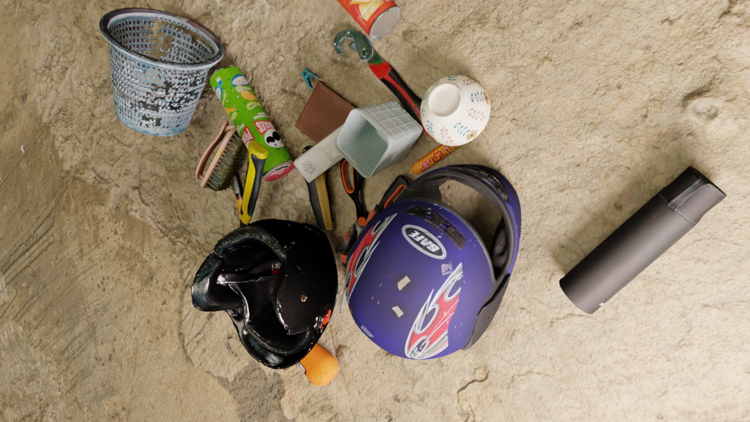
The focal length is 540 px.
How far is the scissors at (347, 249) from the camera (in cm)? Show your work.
Edge pixels: (379, 205), (345, 287)
Actual size across the line of sight ≈ 15.9 cm
Size in the image = sqrt((379 - 345)^2 + (287 - 205)^2) = 89 px
Depth = focal length * actual size / size in the image = 540 * 15.9 / 89 = 96.5 cm
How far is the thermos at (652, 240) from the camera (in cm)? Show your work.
Edge pixels: (570, 301), (709, 179)
Actual size across the line of sight ≈ 25.8 cm
Size in the image = sqrt((709 - 570)^2 + (301 - 179)^2) = 185 px
Depth = focal length * actual size / size in the image = 540 * 25.8 / 185 = 75.3 cm
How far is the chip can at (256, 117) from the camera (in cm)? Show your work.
Edge pixels: (220, 68), (283, 176)
Actual size across the line of sight ≈ 24.7 cm
Size in the image = sqrt((283 - 220)^2 + (176 - 68)^2) = 125 px
Depth = focal length * actual size / size in the image = 540 * 24.7 / 125 = 106.7 cm
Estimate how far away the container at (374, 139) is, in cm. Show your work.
Edge pixels: (349, 163), (403, 108)
Actual size across the line of sight ≈ 12.9 cm
Size in the image = sqrt((403 - 349)^2 + (163 - 108)^2) = 77 px
Depth = focal length * actual size / size in the image = 540 * 12.9 / 77 = 90.5 cm
